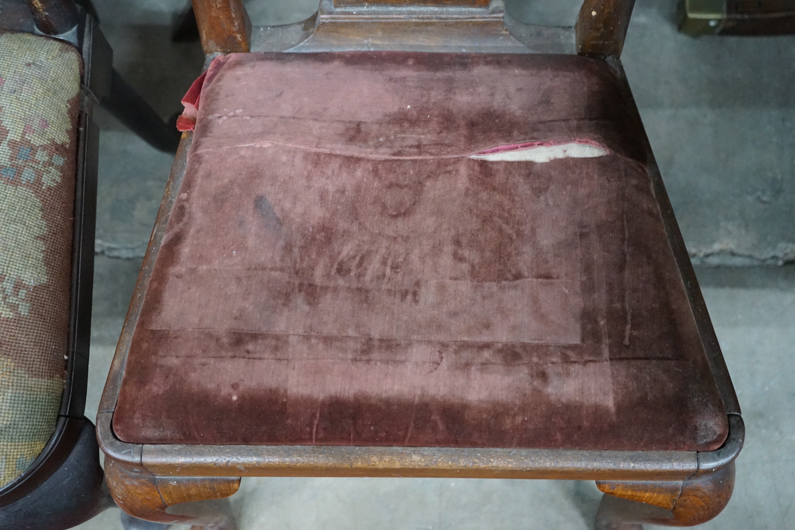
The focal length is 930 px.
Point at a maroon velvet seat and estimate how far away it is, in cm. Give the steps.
Pixel: (418, 266)
Edge pixels: (161, 257), (680, 276)
Size in pixels = sqrt((680 - 161)^2 + (276 - 257)^2) = 519 px
Actual size: about 45.6 cm
Distance from the camera = focal length * actual size / size in pixels = 930 * 45.6 / 519 = 81.7 cm
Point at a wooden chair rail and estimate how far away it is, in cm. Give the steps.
Pixel: (416, 459)
Edge pixels: (102, 445), (731, 459)
Size in pixels = sqrt((731 - 102)^2 + (459 - 445)^2) = 629 px
Actual size: about 52.4 cm
Distance from the camera = focal length * actual size / size in pixels = 930 * 52.4 / 629 = 77.5 cm
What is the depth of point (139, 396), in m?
0.773
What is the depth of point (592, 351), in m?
0.780
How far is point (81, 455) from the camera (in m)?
0.876
